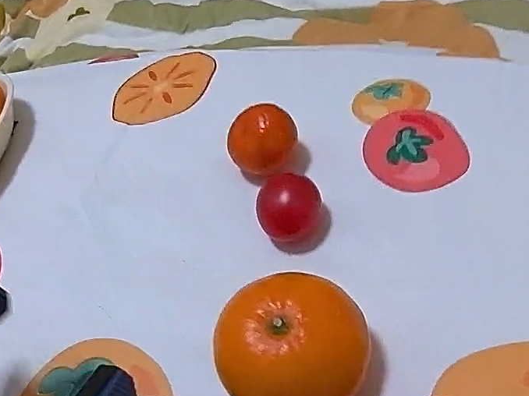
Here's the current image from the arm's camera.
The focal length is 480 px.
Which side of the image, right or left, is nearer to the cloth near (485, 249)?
right
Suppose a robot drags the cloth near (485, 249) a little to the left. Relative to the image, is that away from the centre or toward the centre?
toward the centre
